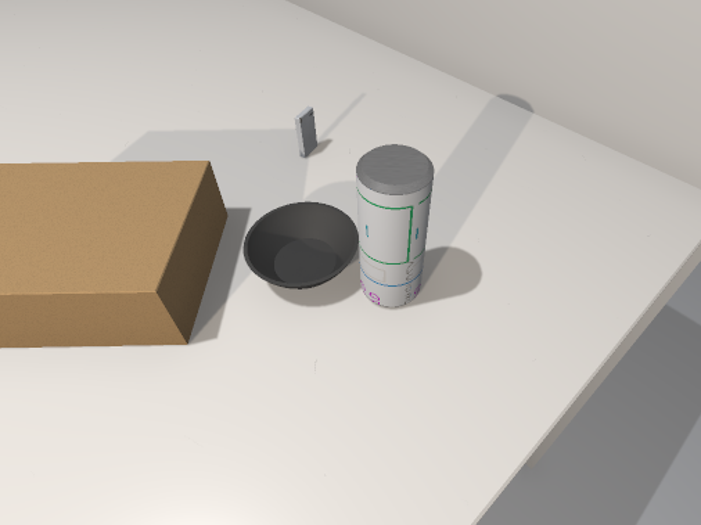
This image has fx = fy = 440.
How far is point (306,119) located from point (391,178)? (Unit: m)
0.247 m
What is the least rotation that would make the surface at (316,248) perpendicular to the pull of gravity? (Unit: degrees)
0 degrees
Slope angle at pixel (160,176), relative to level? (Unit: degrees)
0 degrees
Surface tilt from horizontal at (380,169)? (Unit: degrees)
0 degrees
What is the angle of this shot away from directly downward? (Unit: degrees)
40 degrees
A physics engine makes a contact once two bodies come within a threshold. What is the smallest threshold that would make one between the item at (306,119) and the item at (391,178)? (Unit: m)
0.183 m
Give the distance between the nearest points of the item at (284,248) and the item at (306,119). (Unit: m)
0.114 m
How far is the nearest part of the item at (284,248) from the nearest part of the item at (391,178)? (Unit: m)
0.005 m
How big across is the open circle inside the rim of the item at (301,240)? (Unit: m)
0.094 m
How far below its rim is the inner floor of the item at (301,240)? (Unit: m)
0.028 m
